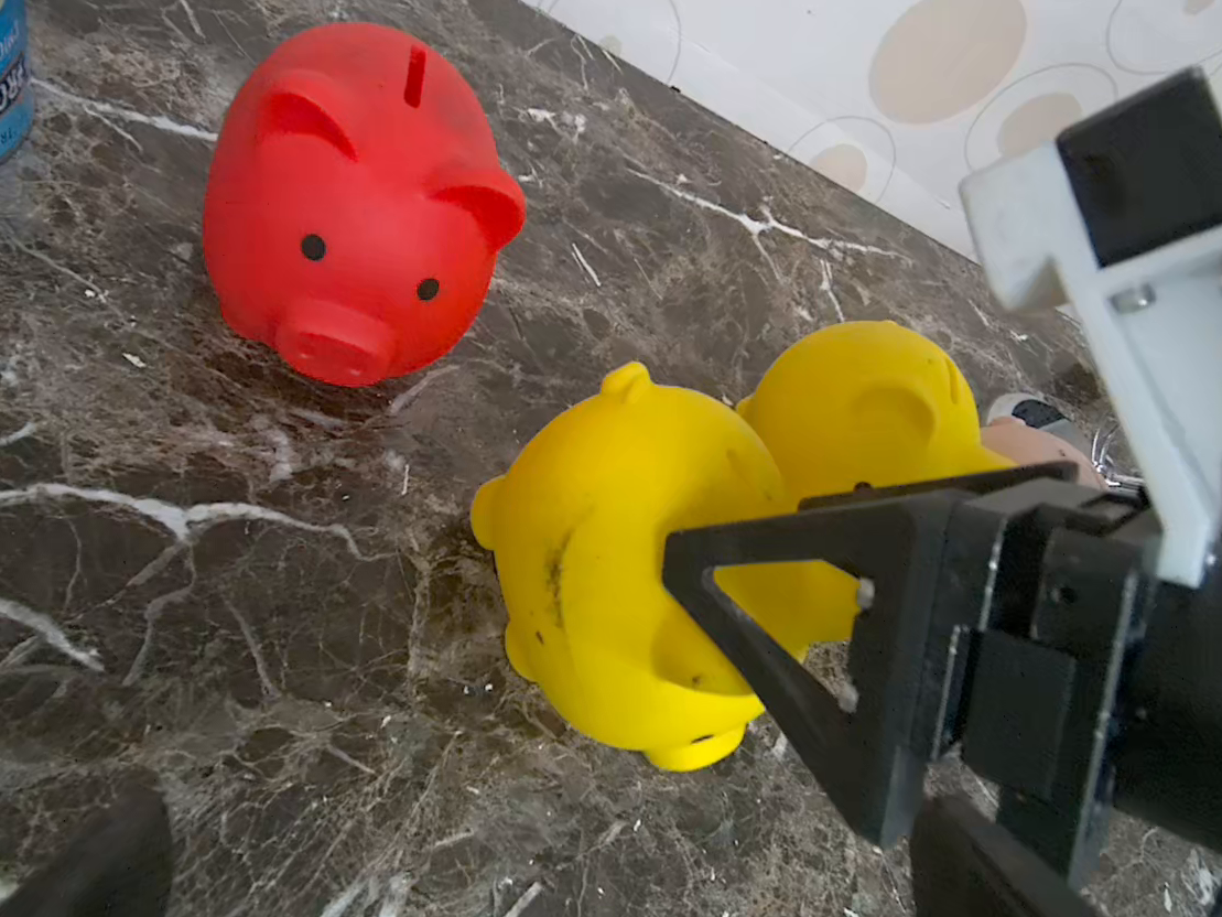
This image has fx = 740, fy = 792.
[request] Hey, how wide's the red piggy bank? Tell me briefly.
[reply] Probably around 9.3 cm.
[request] distance camera the red piggy bank
Tell me briefly.
[reply] 21.8 cm from the camera.
